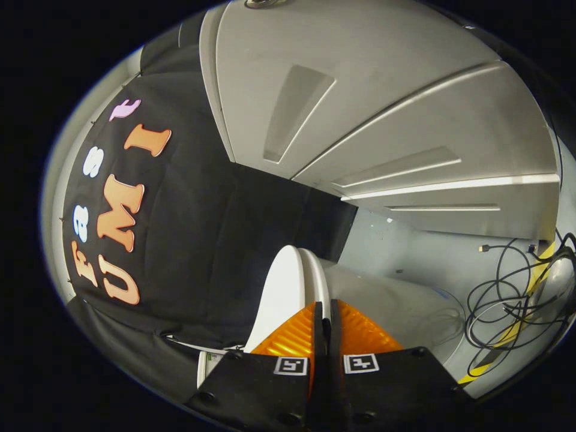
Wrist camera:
> Now find how far point [161, 183] is from point [181, 303]. [centimeters] Format: JSON
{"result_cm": 84.7}
> Report the depth value at point [201, 287]. [centimeters] Format: JSON
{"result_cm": 103.7}
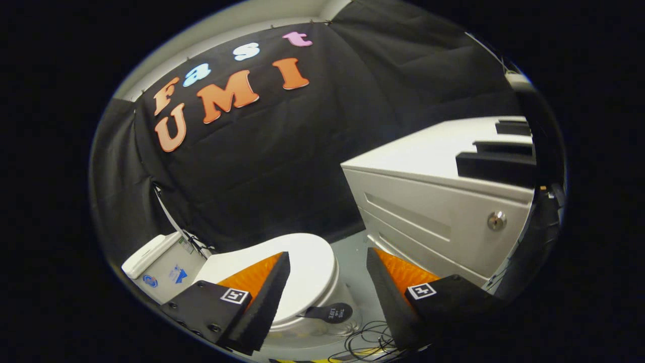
> Now find how far point [202, 234] is from point [411, 129]. [centimeters] Format: JSON
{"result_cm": 188.6}
> Report the depth value at point [373, 110]. [centimeters] Format: JSON
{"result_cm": 91.2}
